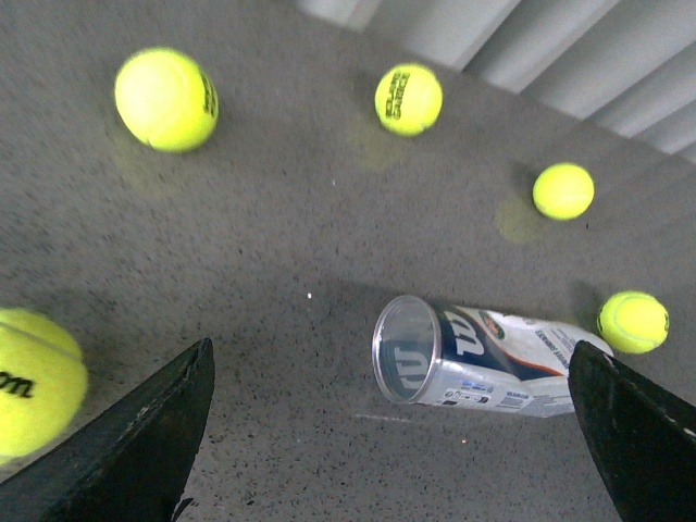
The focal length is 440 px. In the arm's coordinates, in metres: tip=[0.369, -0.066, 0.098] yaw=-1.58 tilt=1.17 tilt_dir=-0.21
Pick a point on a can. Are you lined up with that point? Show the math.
Can: pixel (479, 353)
Spot straight below the gripper: (208, 479)
Offset right in the picture ≈ 0.154 m
Offset up in the picture ≈ 0.080 m
Picture right, in the arm's axes = (cos(yaw), sin(yaw)) = (cos(-1.58), sin(-1.58)) = (-0.009, -1.000)
Picture up, in the arm's axes = (-sin(yaw), cos(yaw)) = (1.000, -0.009)
Move = offset right * picture right + offset up * picture up = 0.154 * (-0.009, -1.000) + 0.080 * (1.000, -0.009) = (0.079, -0.155) m
Target = tip + move = (0.369, -0.066) + (0.079, -0.155) = (0.448, -0.221) m
Length of the move = sqrt(0.079^2 + (-0.155)^2) = 0.174 m
Lined up (within 0.02 m)? 0.174 >= 0.02, so no
